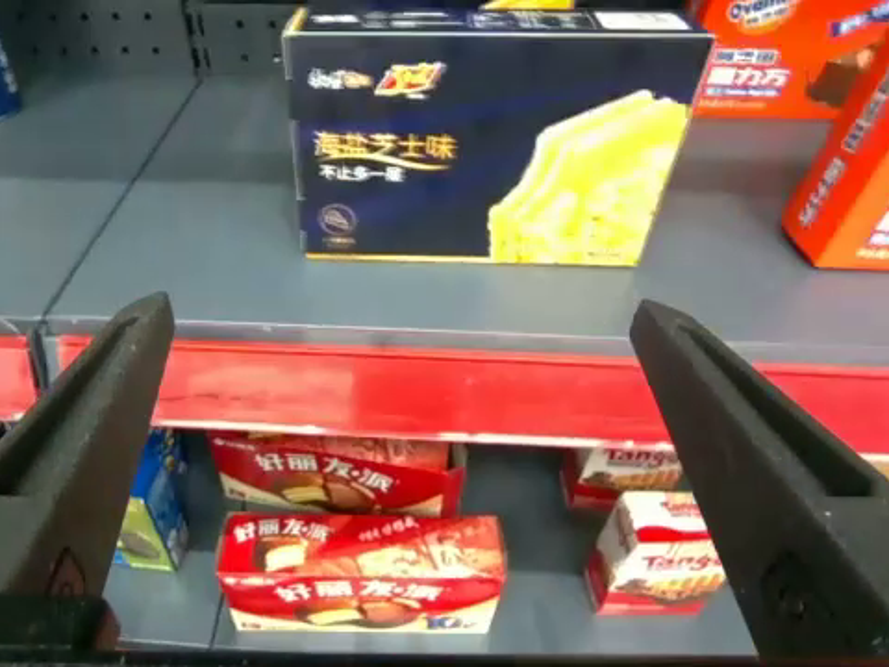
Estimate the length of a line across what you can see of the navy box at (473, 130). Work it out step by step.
Actual span: about 17.6 cm
Edge pixels: (291, 126), (685, 136)
Apparent span = sqrt((685 - 291)^2 + (136 - 126)^2) = 394 px
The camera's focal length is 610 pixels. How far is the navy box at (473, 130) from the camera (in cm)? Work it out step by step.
Depth = focal length * actual span / apparent span = 610 * 17.6 / 394 = 27.2 cm
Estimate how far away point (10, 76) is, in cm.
42.5
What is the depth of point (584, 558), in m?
0.631
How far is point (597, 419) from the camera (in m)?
0.271
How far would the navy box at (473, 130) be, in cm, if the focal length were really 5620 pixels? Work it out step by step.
Depth = focal length * actual span / apparent span = 5620 * 17.6 / 394 = 251.0 cm
